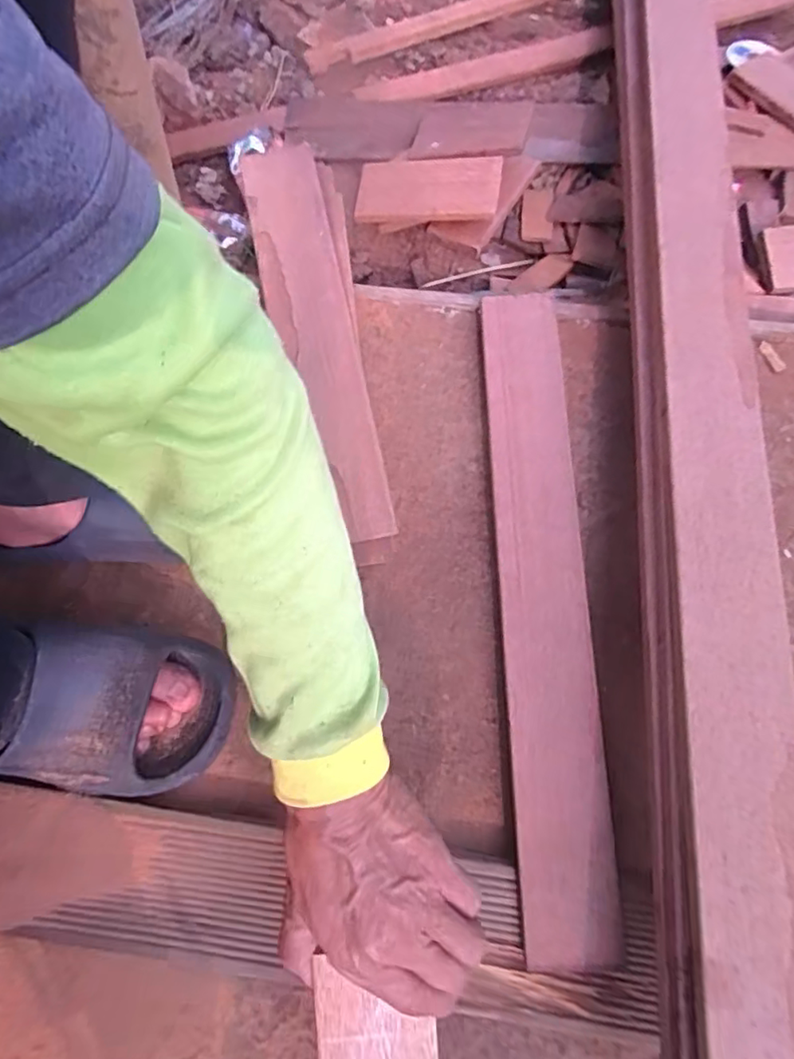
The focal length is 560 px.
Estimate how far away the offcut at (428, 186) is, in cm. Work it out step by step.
Endpoints: (357, 194), (500, 189)
Real size: about 14.8 cm
Size in the image = sqrt((500 - 357)^2 + (194 - 189)^2) = 143 px
Distance from the camera = focal length * real size / size in the image = 560 * 14.8 / 143 = 58.0 cm
